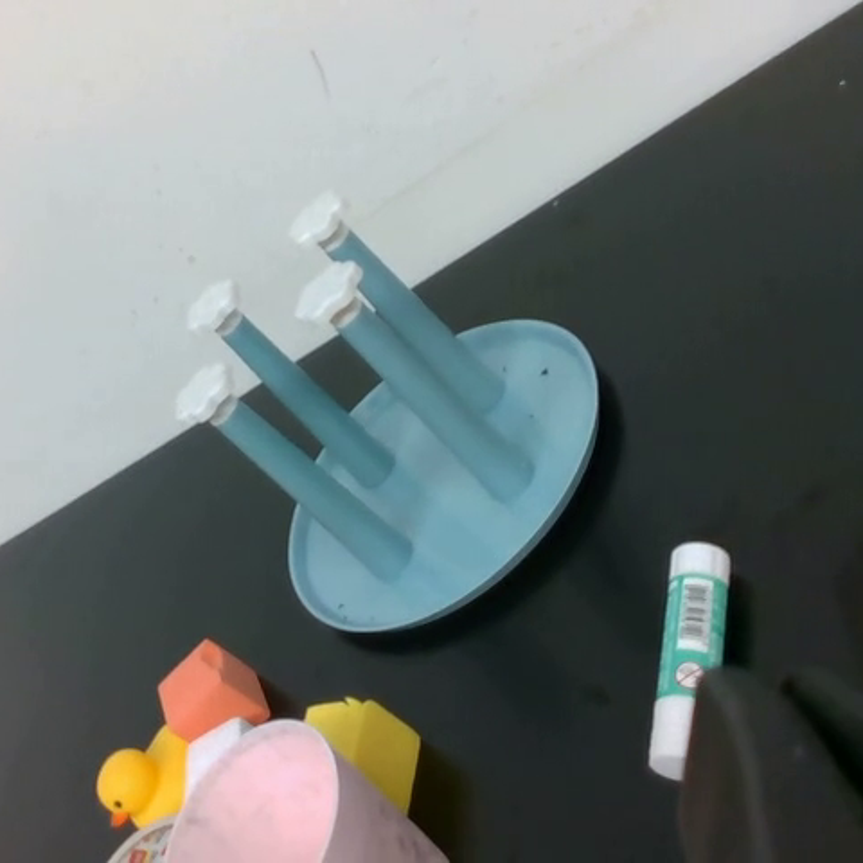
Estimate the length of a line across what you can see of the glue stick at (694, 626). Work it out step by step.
Physical span ≈ 8.0 cm
Edges: (677, 781), (704, 543)
Span in the image = √((704 - 677)² + (781 - 543)²) = 240 px
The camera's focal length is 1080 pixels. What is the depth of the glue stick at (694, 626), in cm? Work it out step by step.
Depth = focal length × physical span / span in the image = 1080 × 8.0 / 240 = 36.0 cm
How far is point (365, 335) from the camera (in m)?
0.41
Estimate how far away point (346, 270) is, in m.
0.41
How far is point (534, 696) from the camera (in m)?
0.39
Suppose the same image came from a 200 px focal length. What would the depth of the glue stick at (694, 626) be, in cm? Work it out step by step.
Depth = focal length × physical span / span in the image = 200 × 8.0 / 240 = 6.7 cm
